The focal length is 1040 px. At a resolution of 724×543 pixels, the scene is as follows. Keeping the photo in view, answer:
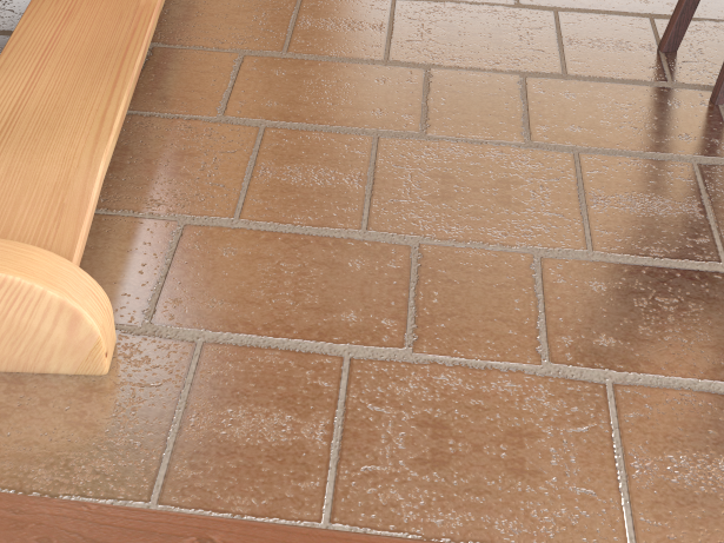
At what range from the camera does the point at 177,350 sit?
209 centimetres

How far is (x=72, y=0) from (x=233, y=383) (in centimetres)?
136

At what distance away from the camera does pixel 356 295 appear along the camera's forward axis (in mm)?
2251

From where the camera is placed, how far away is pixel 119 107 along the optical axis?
241cm

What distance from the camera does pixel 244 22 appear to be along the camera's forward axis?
126 inches

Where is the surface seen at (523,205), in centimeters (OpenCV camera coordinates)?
(39, -16, 253)

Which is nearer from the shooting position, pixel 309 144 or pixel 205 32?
pixel 309 144

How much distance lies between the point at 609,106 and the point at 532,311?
0.91 meters

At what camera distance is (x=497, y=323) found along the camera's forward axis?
221 cm

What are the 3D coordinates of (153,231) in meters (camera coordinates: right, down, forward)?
(-0.48, -0.09, 2.38)

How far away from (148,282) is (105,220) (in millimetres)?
249

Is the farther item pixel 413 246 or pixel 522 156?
pixel 522 156

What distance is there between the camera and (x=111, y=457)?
1879 mm

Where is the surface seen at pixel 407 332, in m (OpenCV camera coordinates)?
(0.09, 0.13, 2.17)

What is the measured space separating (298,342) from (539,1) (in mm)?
1769

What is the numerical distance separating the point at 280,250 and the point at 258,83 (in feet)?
2.45

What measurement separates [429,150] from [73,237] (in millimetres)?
1020

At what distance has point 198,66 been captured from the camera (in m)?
2.97

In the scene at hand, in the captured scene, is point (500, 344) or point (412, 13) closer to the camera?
point (500, 344)

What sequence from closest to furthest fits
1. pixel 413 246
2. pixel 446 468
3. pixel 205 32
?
pixel 446 468
pixel 413 246
pixel 205 32

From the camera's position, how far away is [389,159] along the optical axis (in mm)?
2654

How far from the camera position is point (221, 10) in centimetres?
325

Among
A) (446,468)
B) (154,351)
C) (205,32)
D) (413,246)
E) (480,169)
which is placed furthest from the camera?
(205,32)
